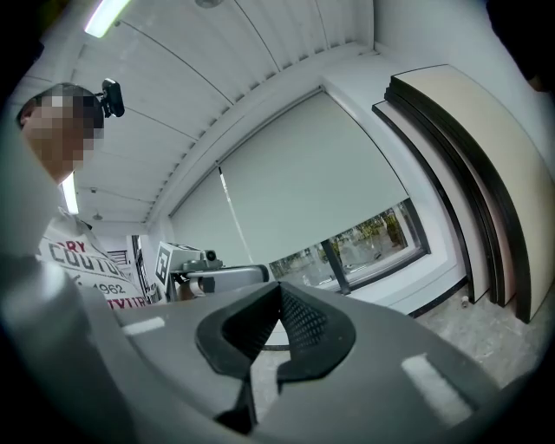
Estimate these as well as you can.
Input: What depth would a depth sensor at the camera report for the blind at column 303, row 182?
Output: 49.5 inches
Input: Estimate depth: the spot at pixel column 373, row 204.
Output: 39.5 inches
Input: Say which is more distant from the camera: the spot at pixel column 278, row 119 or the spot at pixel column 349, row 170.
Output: the spot at pixel column 278, row 119
